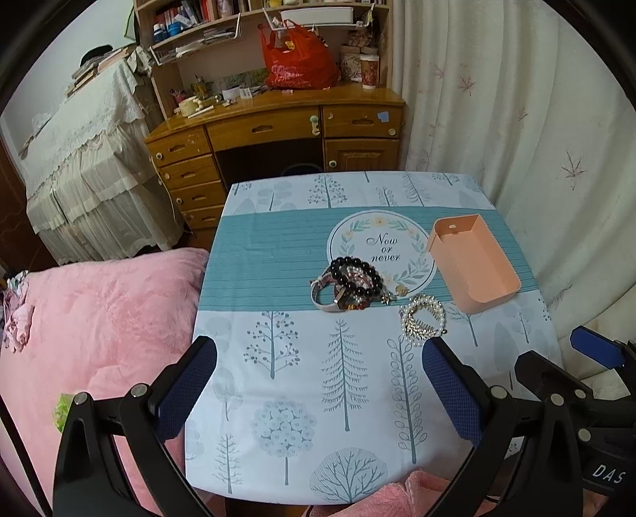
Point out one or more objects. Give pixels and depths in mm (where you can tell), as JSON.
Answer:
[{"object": "empty peach tray", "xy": [474, 262], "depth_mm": 396}, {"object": "pink blanket", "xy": [90, 326]}, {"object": "cream curtain", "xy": [536, 138]}, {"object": "wooden desk", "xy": [278, 131], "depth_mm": 885}, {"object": "black bead bracelet", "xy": [355, 275]}, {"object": "tree-print cloth", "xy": [337, 398], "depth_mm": 294}]

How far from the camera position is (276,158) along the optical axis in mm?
1154

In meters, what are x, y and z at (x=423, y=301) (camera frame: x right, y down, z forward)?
(0.165, 0.049, 0.354)

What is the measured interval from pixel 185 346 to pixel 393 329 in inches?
19.20

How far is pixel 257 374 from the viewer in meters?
0.320

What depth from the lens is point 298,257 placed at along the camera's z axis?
432 mm

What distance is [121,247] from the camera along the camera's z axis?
1.174 m

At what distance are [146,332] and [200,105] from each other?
97.9 cm

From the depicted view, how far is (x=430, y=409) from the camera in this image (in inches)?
10.59

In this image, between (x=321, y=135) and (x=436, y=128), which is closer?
(x=436, y=128)

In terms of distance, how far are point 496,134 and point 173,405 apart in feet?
2.294

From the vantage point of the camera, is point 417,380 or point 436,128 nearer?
point 417,380

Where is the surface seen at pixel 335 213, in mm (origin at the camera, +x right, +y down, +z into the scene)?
(37, -115, 490)

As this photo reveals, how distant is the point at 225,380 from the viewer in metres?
0.315

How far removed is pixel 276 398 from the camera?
0.299 metres

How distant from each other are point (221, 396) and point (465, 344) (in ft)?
1.229

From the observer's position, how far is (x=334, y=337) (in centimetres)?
34.5

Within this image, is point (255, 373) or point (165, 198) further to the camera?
point (165, 198)
